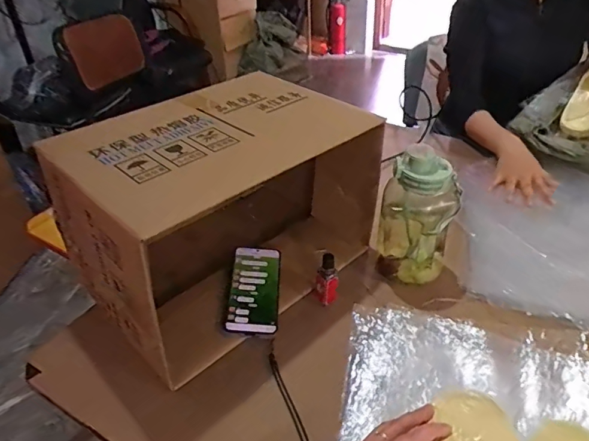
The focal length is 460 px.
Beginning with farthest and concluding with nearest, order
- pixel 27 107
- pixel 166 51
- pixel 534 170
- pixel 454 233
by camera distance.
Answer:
pixel 166 51 → pixel 27 107 → pixel 534 170 → pixel 454 233

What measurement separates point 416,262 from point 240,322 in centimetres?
27.7

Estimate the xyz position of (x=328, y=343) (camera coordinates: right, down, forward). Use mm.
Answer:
(49, 174, 648)

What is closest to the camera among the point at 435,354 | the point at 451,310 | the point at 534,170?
the point at 435,354

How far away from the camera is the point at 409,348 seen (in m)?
0.599

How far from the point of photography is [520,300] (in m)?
0.671

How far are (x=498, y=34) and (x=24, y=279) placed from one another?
181.0 centimetres

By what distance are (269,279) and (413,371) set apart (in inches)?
9.72

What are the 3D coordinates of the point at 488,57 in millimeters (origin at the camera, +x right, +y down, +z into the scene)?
(479, -404, 1133)

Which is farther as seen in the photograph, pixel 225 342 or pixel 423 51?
pixel 423 51

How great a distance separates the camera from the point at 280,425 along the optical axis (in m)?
0.550

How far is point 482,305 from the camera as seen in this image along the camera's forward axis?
68.2 cm

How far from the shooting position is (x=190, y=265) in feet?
2.416

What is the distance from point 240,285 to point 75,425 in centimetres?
90.6

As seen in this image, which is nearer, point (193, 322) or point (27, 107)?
point (193, 322)

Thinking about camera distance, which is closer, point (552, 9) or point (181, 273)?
point (181, 273)

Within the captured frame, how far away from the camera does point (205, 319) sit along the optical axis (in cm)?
64.3

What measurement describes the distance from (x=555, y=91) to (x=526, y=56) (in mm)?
133

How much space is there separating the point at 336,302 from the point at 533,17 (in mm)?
873

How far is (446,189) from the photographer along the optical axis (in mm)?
653

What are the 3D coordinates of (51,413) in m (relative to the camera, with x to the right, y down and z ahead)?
(-0.683, 0.543, 1.292)

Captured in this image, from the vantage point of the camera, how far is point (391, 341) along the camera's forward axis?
0.606 metres

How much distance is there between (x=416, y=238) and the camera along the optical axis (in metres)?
0.699
